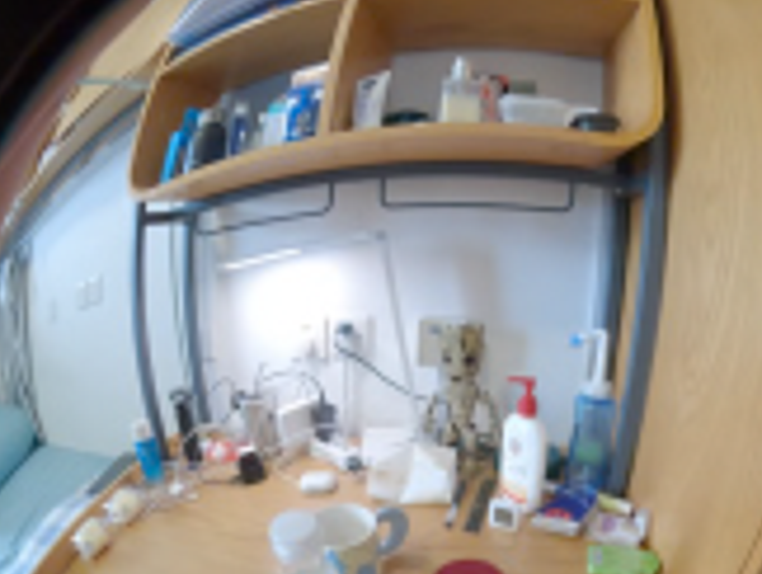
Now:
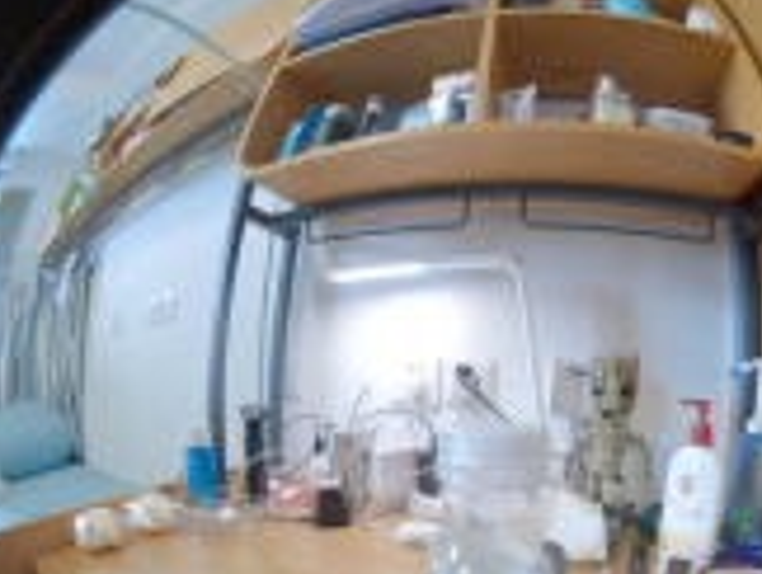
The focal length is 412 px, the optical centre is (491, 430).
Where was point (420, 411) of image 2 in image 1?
[311, 370]
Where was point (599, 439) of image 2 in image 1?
[451, 397]
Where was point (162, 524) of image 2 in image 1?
[133, 514]
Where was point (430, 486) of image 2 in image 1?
[324, 435]
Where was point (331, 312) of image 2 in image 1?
[231, 284]
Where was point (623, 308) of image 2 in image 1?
[486, 264]
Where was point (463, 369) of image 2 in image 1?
[345, 326]
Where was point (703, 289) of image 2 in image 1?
[569, 242]
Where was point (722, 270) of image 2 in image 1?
[590, 226]
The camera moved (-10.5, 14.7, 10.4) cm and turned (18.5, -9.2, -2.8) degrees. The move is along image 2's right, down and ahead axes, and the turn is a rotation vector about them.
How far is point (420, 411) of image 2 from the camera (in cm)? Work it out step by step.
Same point in image 1: (311, 370)
Lens distortion: too large to triangulate
Depth ≈ 72.2 cm
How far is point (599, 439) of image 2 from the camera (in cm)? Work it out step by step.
Same point in image 1: (451, 397)
Lens distortion: small
Corrected for the turn = (451, 397) rotated by (-18.5, 9.2, 2.8) degrees = (516, 532)
Parallax in y = 532 − 439 = 93 px
Pixels from centre = 532 − 430 = 102 px
Depth = (focal length × move down − pixels from centre × move ahead) ÷ parallax = (412 × 14.7 − 102 × 10.4) ÷ 93 = (6056.4 − 1060.8) ÷ 93 = 4995.6 ÷ 93 = 53.7 cm
